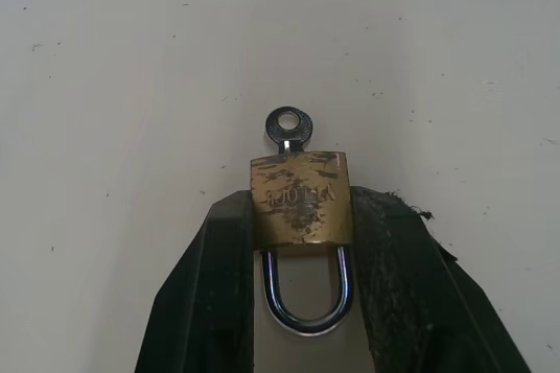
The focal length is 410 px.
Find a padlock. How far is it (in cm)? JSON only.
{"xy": [302, 205], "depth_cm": 9.1}
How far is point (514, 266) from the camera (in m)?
0.091
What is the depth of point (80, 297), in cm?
10.3
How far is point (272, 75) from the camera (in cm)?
12.0
